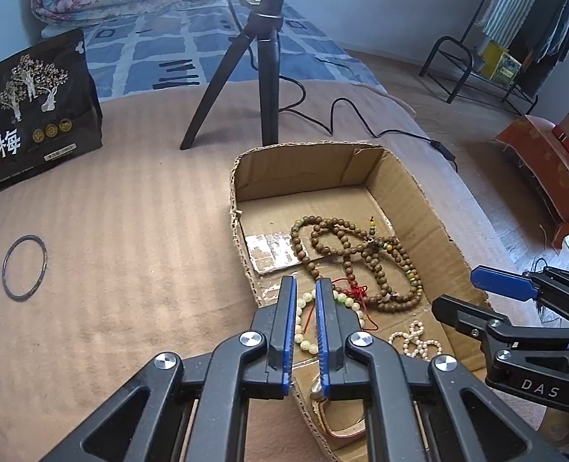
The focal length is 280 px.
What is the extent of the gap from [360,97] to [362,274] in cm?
34.4

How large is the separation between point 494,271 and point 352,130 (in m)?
0.288

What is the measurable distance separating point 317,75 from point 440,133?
0.942 meters

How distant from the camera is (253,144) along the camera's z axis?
323 millimetres

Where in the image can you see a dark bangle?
(25, 268)

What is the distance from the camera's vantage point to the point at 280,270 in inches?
9.28

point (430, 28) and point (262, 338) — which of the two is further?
point (430, 28)

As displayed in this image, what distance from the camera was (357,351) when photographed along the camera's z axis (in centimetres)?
7.6

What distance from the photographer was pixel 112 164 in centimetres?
26.7

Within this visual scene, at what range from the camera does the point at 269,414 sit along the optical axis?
0.174 metres

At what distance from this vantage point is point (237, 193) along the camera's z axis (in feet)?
0.842

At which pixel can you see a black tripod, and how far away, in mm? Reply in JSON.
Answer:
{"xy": [264, 55], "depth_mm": 210}

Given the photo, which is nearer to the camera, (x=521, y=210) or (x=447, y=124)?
(x=521, y=210)

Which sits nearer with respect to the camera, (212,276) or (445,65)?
(212,276)

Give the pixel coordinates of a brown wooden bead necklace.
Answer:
(361, 256)

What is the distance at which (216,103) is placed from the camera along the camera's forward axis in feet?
1.159

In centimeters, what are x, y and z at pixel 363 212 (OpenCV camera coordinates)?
(8.4, -1.9, 28.7)

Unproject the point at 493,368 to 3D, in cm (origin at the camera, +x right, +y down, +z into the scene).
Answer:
(9.5, 6.6, 8.8)

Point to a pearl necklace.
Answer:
(414, 338)

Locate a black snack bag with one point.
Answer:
(22, 113)

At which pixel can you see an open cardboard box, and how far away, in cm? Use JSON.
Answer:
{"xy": [410, 184], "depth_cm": 25.0}

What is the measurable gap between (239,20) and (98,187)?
0.684m

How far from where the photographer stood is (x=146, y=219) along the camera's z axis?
0.243 meters
